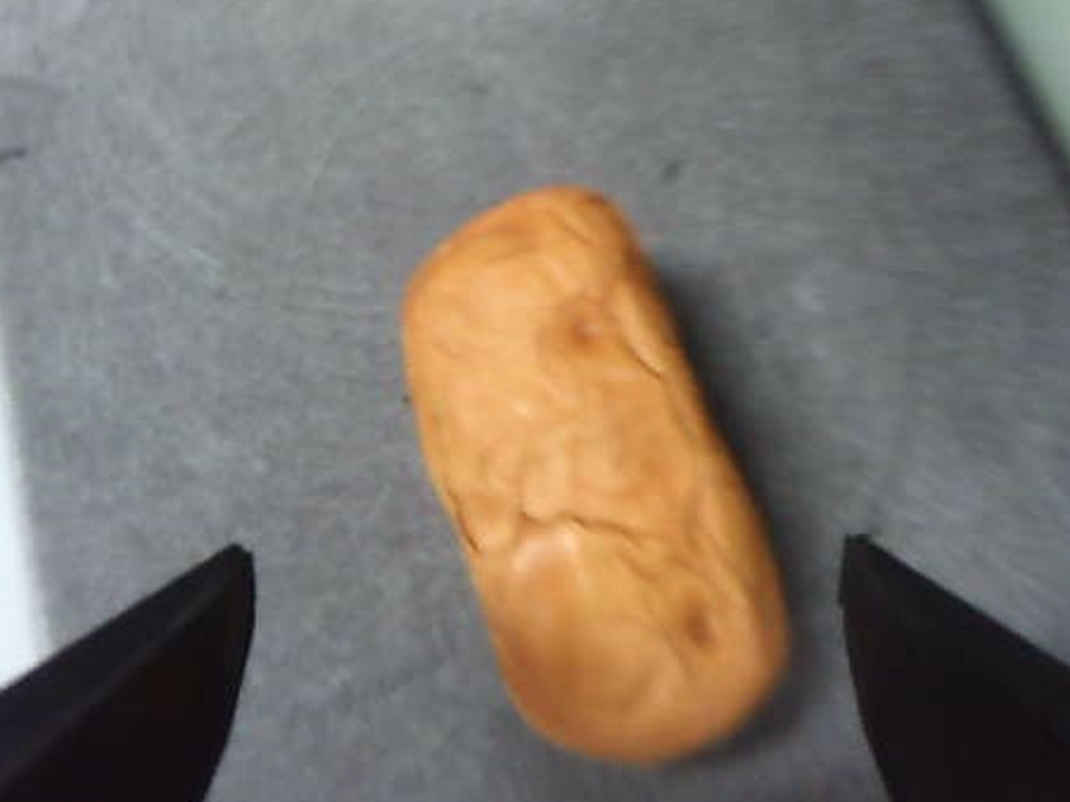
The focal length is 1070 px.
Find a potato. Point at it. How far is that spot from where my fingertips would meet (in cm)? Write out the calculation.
Where the fingertips would meet: at (554, 578), depth ≈ 12.3 cm
Potato: at (584, 470), depth ≈ 15.7 cm
Forward = object depth − fingertip depth = 15.7 − 12.3 = 3.4 cm
Right of the fingertips ≈ 0.5 cm
Down from the fingertips ≈ -0.8 cm
Total distance = √(forward² + right² + down²) = √(3.4² + 0.5² + (-0.8)²) = 3.5 cm
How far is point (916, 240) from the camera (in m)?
0.219
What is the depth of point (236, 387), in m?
0.213
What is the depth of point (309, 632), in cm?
19.7
